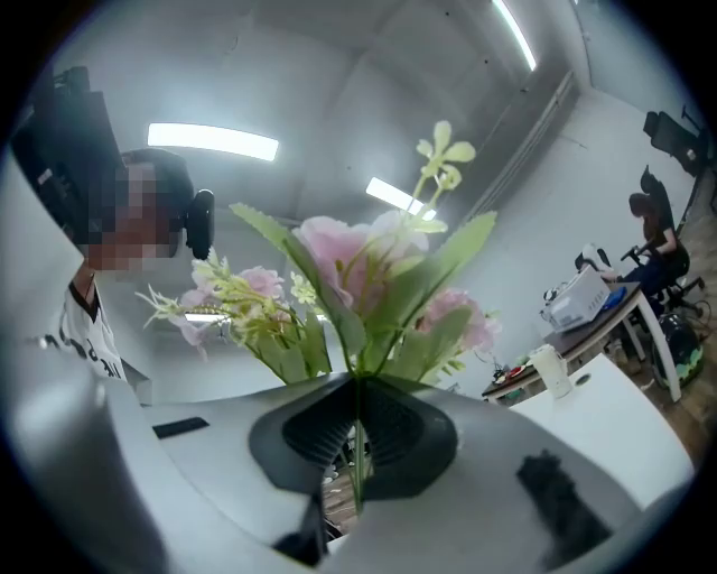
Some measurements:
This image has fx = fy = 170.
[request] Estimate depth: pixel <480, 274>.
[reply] 108.3 inches
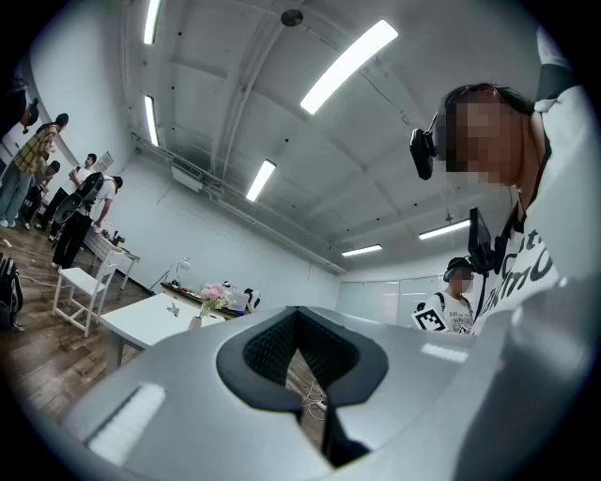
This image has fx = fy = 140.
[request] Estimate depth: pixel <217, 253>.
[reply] 133.9 inches
